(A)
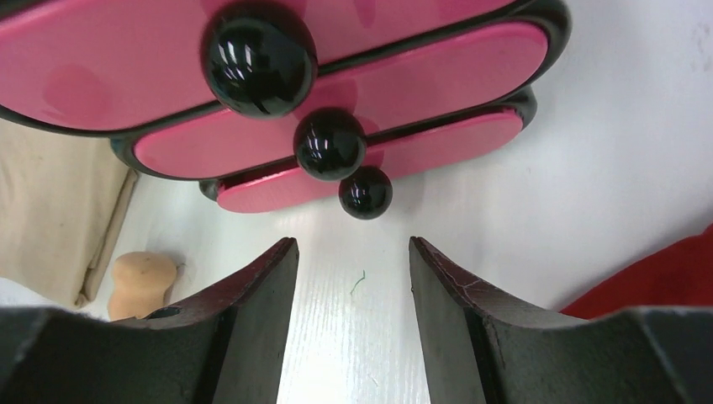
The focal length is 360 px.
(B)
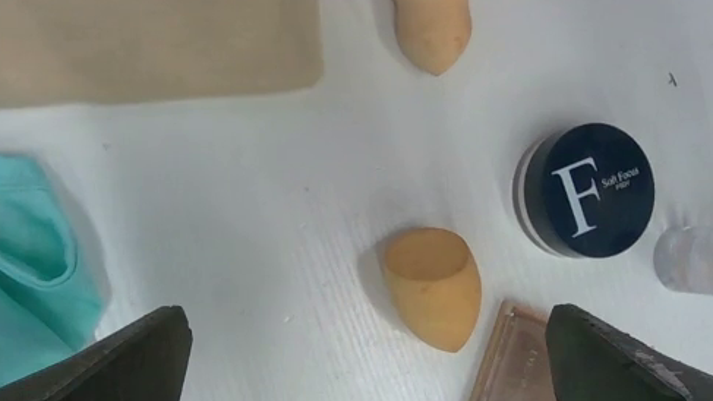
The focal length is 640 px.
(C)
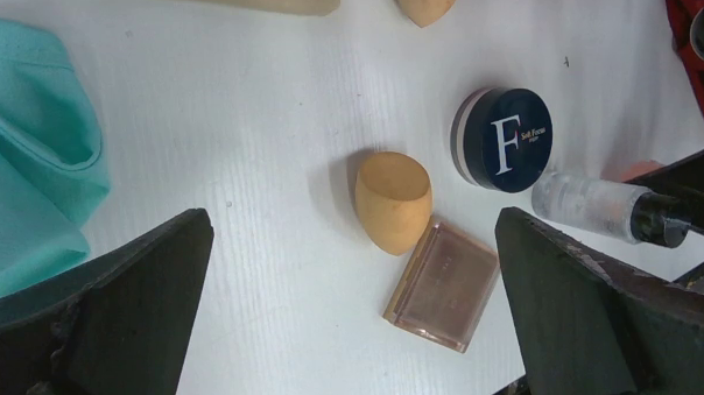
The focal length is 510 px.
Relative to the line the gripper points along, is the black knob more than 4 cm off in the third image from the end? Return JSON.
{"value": false}
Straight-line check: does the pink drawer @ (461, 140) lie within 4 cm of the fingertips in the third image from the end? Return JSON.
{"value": false}
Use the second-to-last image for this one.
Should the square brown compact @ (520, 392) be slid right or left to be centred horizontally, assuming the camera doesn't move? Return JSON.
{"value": "left"}
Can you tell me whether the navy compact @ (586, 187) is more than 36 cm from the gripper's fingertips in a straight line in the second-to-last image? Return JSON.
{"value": false}
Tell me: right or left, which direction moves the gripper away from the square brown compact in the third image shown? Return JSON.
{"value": "left"}
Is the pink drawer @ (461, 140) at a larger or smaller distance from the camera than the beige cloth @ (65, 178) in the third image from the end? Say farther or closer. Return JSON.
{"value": "closer"}
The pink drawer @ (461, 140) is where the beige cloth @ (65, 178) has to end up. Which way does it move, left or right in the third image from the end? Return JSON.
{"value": "right"}
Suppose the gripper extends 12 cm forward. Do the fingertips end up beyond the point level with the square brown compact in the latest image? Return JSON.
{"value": true}
